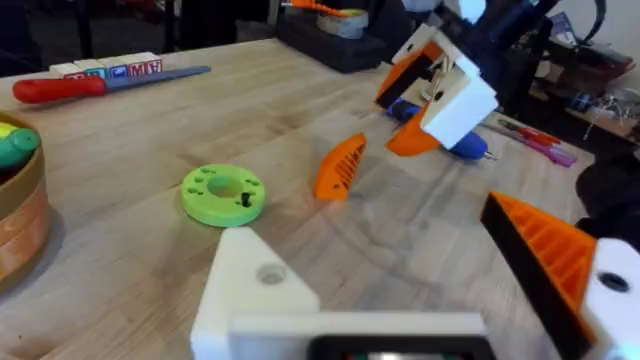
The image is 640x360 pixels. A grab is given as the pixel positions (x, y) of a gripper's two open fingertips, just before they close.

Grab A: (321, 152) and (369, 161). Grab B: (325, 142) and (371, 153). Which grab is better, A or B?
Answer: A

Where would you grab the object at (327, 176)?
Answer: [[322, 151], [369, 164]]

